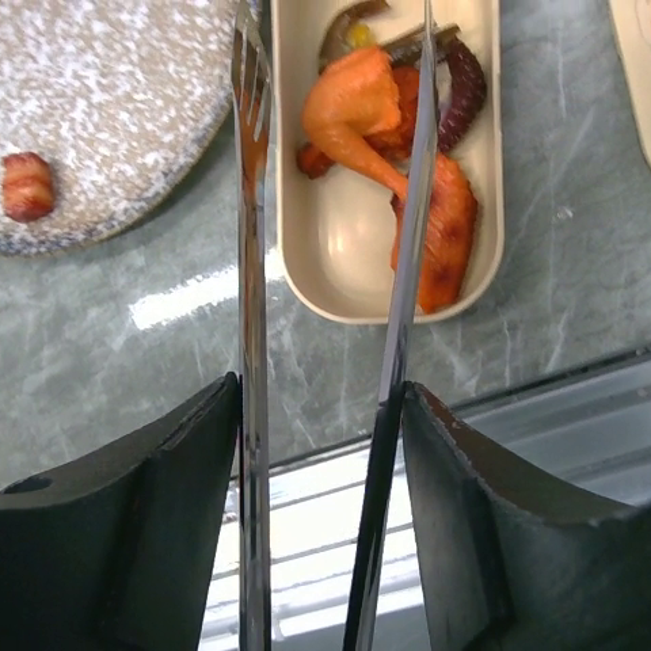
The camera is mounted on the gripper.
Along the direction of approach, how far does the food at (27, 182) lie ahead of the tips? 16.4 centimetres from the fingertips.
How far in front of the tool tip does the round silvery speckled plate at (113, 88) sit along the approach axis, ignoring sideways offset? Around 21.4 centimetres forward.
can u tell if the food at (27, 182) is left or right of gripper Confirmed: left.
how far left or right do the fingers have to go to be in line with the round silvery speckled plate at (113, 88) It's 12.7 centimetres to the left.
